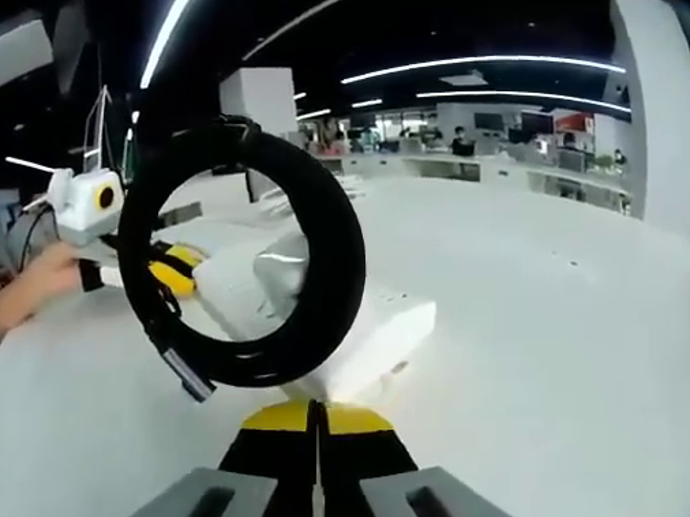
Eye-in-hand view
How far into the scene is the point at (488,388), counting from the camera, in centimetres? Answer in a sentence.
The z-distance from the camera to the point at (488,388) is 12.9cm.
How far away from the viewer does the point at (430,66) sit, in centimetres? Answer in a sentence.
In camera coordinates, the point at (430,66) has a depth of 404.3cm.
Who's farther from the camera here, the point at (437,227) or the point at (357,139)? Answer in a sentence.
Comparing the point at (437,227) with the point at (357,139), the object at greater depth is the point at (357,139).
From where this photo was taken, how far away is the point at (447,128), in centimetres? Answer in a sentence.
The distance from the camera to the point at (447,128) comes out to 463.5cm.
